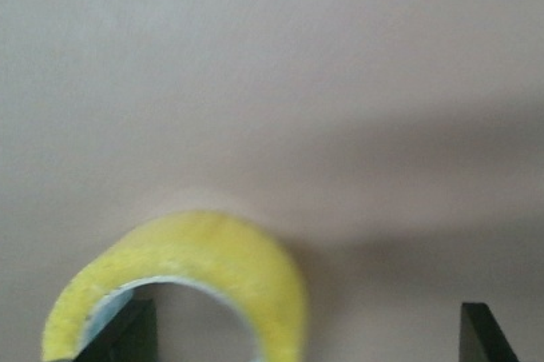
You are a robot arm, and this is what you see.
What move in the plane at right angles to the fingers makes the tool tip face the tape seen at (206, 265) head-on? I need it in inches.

left: 1.7 / up: 0.1

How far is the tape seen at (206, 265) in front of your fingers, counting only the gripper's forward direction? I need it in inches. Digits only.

1.3

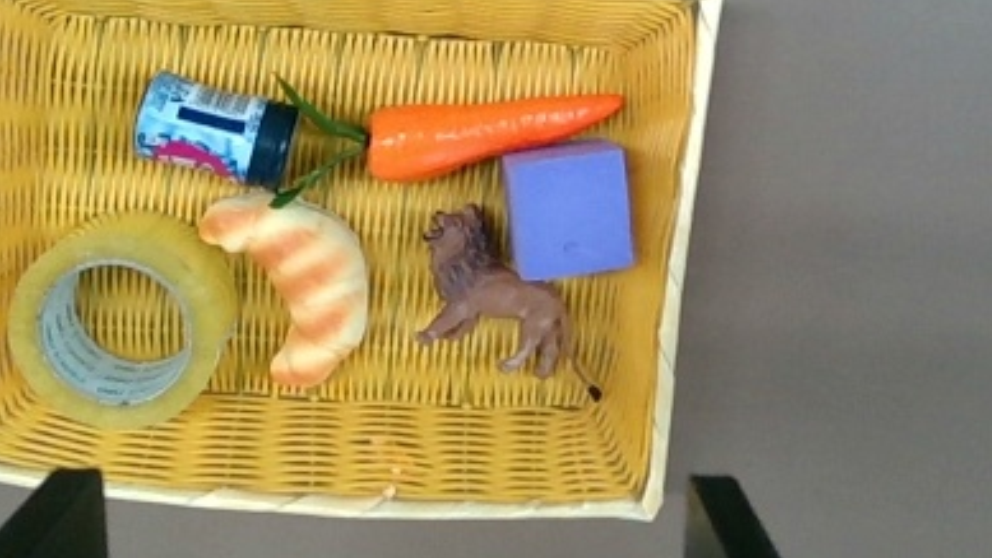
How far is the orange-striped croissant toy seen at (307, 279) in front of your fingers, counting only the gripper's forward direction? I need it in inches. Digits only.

14.4

